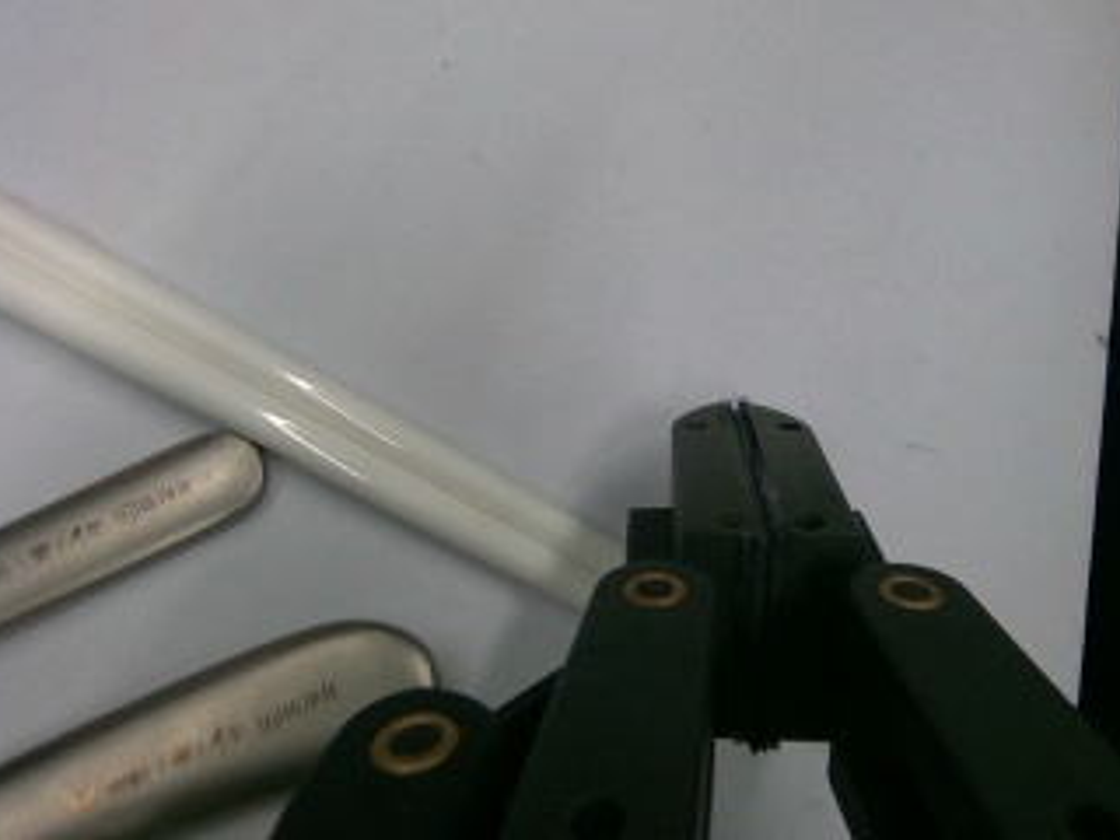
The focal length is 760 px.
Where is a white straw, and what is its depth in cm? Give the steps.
Position in the image: (1, 253)
Edges: (234, 430), (278, 350)
Size in pixels = √((278 - 234)² + (430 - 350)²) = 91 px
Actual size ≈ 1.3 cm
Distance = focal length × actual size / size in pixels = 760 × 1.3 / 91 = 10.9 cm
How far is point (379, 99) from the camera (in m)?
0.135
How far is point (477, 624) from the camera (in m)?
0.105
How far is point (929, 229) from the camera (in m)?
0.143
